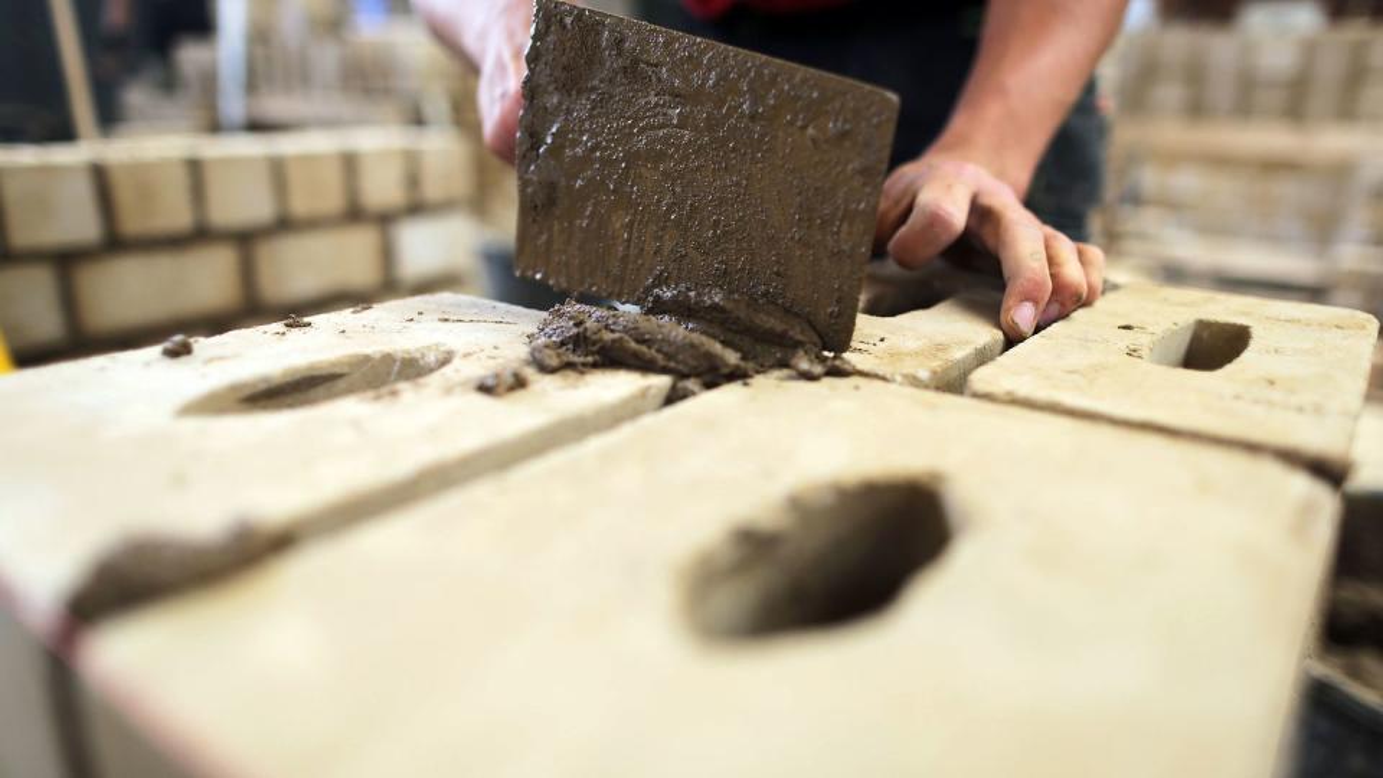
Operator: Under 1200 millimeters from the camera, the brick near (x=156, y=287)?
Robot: nope
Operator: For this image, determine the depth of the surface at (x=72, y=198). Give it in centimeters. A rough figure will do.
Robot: 153 centimeters
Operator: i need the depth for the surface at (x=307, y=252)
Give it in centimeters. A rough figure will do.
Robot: 183 centimeters
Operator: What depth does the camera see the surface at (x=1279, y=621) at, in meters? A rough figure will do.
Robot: 0.54 meters
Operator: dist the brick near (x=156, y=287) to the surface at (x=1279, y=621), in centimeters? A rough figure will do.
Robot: 149 centimeters
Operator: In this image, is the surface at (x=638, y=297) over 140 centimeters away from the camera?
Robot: nope
